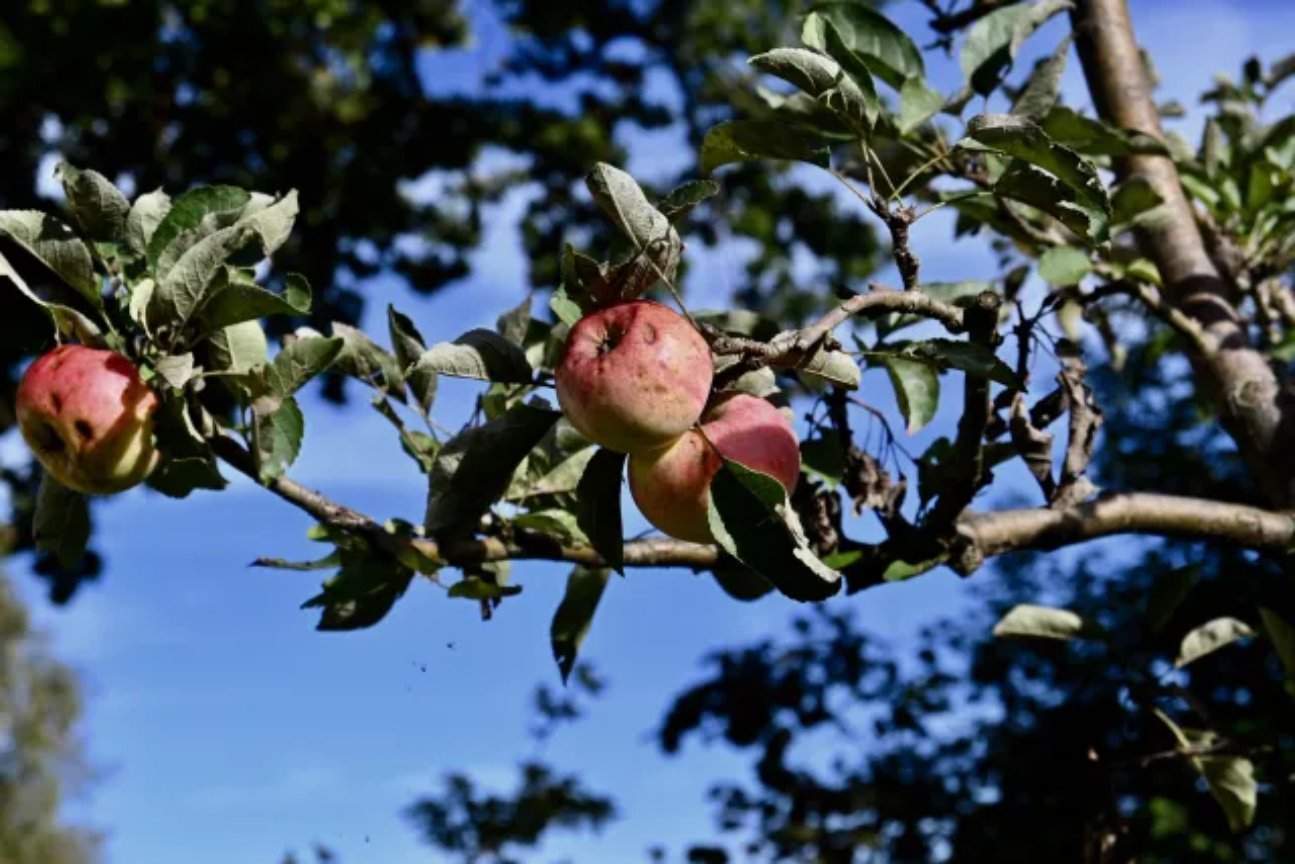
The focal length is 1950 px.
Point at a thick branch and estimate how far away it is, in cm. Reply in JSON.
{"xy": [699, 559], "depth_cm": 92.5}
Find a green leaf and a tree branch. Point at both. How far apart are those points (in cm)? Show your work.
Green leaf: pixel (215, 260), depth: about 82.5 cm
Tree branch: pixel (462, 545), depth: about 88.5 cm
Gap in the image plane: about 15.9 cm
Depth gap = 88.5 - 82.5 = 6.0 cm
Distance = sqrt(gap in the image plane^2 + depth gap^2) = sqrt(15.9^2 + 6.0^2) = 17.0 cm
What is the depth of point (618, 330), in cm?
76.0
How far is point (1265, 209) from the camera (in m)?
1.26
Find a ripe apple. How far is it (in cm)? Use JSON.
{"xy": [699, 464], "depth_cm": 77.8}
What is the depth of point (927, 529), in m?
0.93
